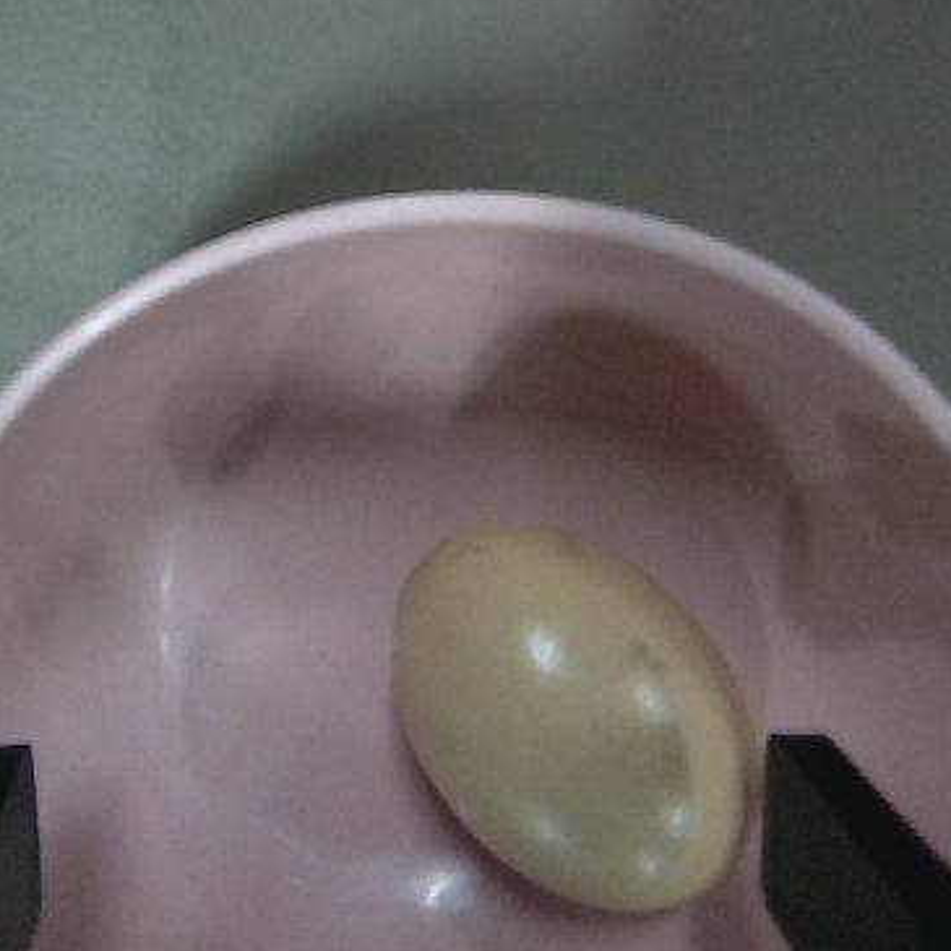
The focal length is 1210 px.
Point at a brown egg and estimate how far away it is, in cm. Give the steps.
Location: (569, 704)
Endpoints: (420, 564), (726, 869)
Span in the image = √((726 − 420)² + (869 − 564)²) = 432 px
True span ≈ 5.7 cm
Depth = focal length × true span / span in the image = 1210 × 5.7 / 432 = 16.0 cm
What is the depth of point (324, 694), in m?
0.19
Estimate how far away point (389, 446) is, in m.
0.18
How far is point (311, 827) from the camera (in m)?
0.19
